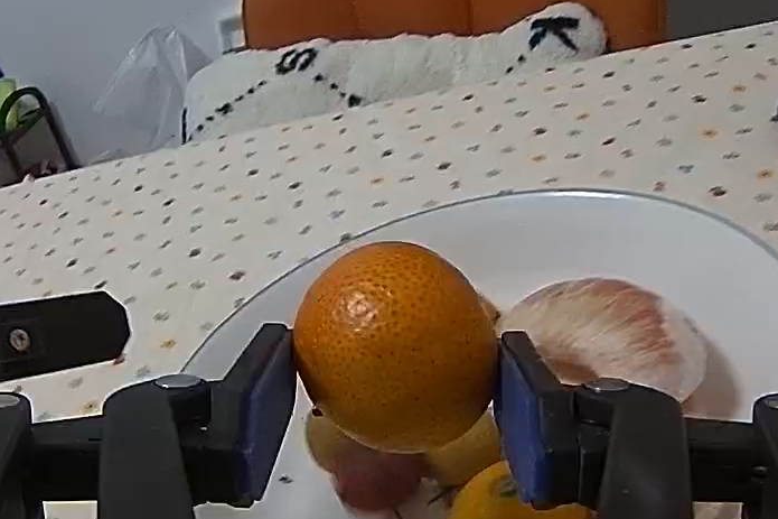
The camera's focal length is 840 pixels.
The small orange fruit near column 396, row 349 width? (in millimetres) No need to be exact. Just the number. 34
Can you tell how far the white plate is from the camera? (in millimetres) No need to be exact. Just the number. 229
From where this photo was taken, how far away is the small orange fruit near column 396, row 349? (in millimetres) No need to be exact. Just the number. 122
